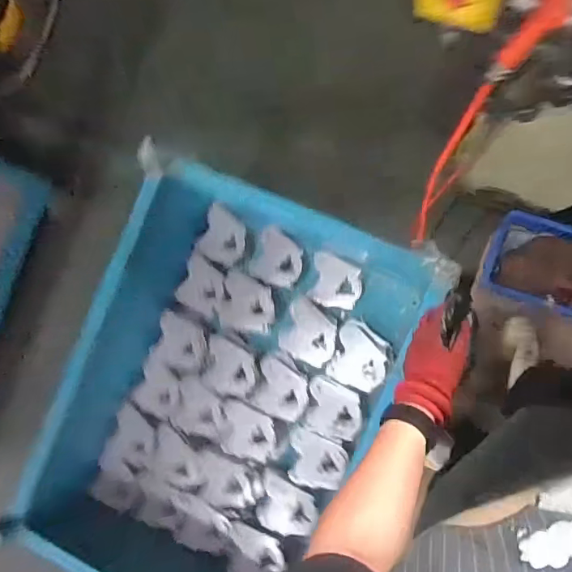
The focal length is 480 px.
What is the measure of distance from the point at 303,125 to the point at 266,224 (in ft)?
1.528

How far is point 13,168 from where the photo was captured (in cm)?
169.0

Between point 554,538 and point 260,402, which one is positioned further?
point 260,402

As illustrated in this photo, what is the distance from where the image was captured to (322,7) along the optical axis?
149.6 centimetres

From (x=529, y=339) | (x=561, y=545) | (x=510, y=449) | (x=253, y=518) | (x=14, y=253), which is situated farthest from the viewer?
(x=14, y=253)

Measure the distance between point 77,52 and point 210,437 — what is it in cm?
151.7

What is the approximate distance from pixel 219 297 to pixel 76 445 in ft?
1.641

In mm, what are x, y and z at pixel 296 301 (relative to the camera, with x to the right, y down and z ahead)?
(33, 44, 1275)

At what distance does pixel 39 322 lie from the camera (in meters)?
1.882

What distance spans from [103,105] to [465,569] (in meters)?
1.999

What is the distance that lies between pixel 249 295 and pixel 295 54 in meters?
0.782

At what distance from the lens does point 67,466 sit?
3.920ft

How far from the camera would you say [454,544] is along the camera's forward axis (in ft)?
0.939

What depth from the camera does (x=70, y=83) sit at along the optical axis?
6.184 feet

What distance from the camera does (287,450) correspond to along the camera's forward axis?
1.255 m

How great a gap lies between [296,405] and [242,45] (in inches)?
42.34

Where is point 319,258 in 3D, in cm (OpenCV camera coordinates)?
(9.3, -7.3, 127.6)

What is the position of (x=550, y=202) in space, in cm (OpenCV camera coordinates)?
(61.1, -19.3, 105.7)

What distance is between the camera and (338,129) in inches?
62.72

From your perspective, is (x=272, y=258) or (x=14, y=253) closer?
(x=272, y=258)

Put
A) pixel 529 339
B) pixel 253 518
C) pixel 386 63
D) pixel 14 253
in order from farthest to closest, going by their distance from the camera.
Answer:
1. pixel 14 253
2. pixel 386 63
3. pixel 253 518
4. pixel 529 339

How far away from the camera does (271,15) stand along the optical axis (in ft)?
4.845

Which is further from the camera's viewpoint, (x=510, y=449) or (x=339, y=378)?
(x=339, y=378)
